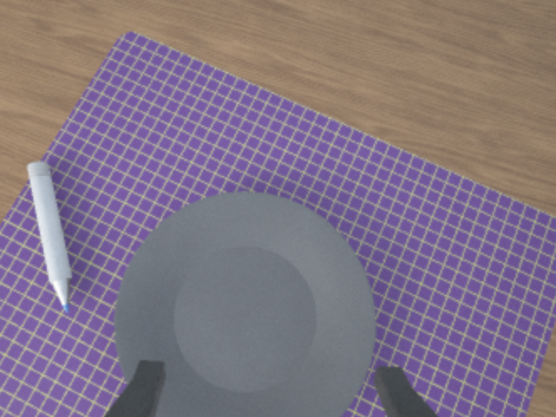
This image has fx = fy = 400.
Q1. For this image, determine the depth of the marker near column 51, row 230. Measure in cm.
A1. 35.3 centimetres.

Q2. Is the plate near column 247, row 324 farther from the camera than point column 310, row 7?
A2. No.

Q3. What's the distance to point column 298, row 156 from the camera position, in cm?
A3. 41.2 centimetres.

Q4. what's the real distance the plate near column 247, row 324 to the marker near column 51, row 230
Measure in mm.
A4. 199 millimetres.

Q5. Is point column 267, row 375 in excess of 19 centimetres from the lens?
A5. Yes.

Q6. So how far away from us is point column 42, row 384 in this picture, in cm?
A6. 33.3 centimetres.

